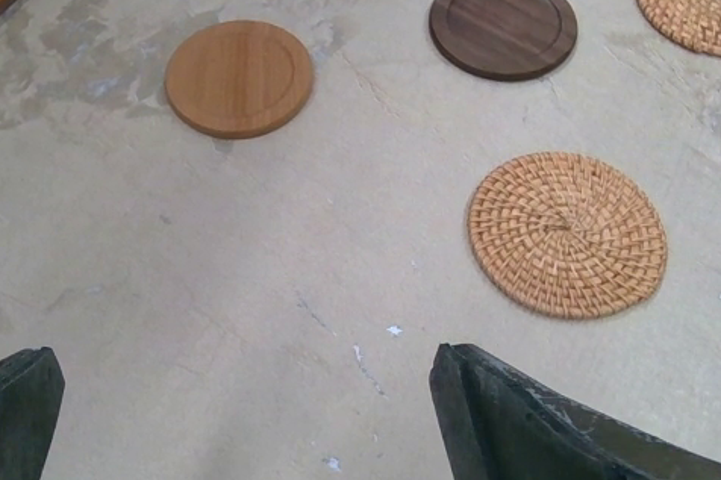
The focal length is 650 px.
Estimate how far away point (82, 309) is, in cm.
33.5
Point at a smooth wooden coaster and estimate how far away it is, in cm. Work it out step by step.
Pixel: (502, 18)
Opposite edges: (430, 24), (576, 24)
Apparent span = 576 - 430 = 146 px
Physical span ≈ 8.8 cm
Distance = focal length * physical span / apparent span = 650 * 8.8 / 146 = 39.2 cm
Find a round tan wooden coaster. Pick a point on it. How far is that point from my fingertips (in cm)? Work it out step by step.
Where the fingertips would meet: pixel (248, 363), depth ≈ 14.8 cm
Round tan wooden coaster: pixel (238, 71), depth ≈ 39.6 cm
Forward = object depth - fingertip depth = 39.6 - 14.8 = 24.8 cm
Right of the fingertips ≈ -1.9 cm
Down from the fingertips ≈ -13.5 cm
Distance = sqrt(forward^2 + right^2 + down^2) = sqrt(24.8^2 + (-1.9)^2 + (-13.5)^2) = 28.3 cm
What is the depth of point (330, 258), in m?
0.341
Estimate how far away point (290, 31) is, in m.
0.416
